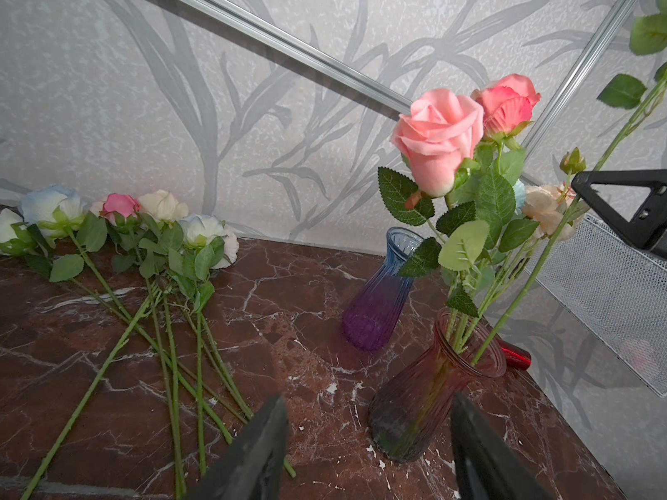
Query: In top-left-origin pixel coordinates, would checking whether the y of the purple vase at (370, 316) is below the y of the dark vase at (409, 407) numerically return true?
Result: yes
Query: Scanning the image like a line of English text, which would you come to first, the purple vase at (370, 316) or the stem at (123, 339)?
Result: the stem
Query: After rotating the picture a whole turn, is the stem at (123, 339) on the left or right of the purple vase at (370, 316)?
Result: left
